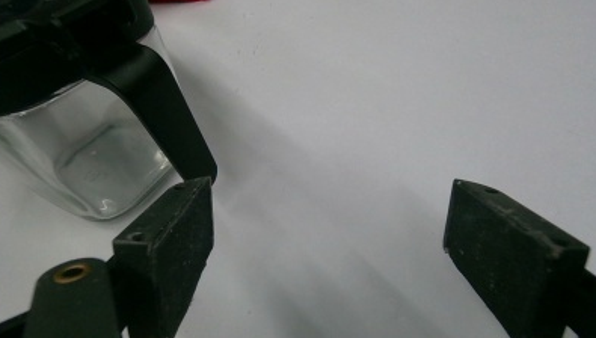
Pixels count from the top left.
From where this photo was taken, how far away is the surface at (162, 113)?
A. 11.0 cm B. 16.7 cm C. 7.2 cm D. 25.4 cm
A
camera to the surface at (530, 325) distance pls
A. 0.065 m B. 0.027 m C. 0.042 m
A
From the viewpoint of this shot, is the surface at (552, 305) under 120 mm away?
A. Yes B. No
A
